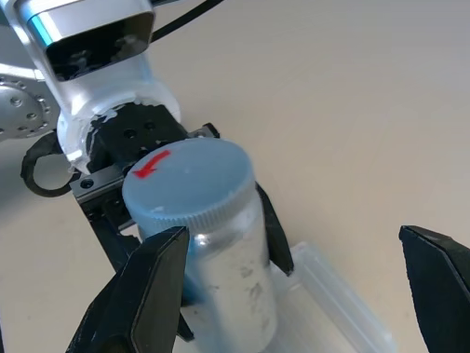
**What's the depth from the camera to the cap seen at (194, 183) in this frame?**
~14 cm

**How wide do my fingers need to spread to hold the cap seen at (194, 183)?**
~5 cm

